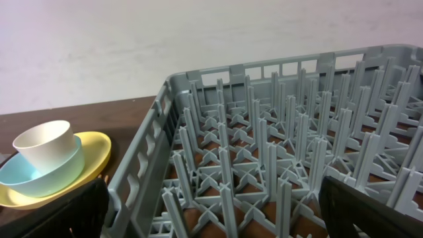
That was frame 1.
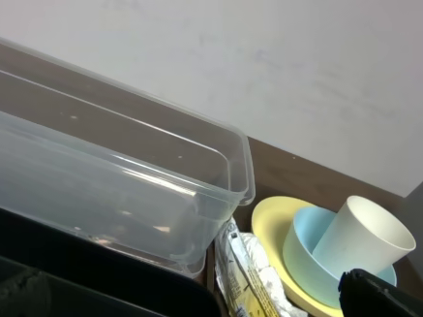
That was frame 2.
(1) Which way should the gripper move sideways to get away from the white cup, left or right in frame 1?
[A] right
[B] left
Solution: A
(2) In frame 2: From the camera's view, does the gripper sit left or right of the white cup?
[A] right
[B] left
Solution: B
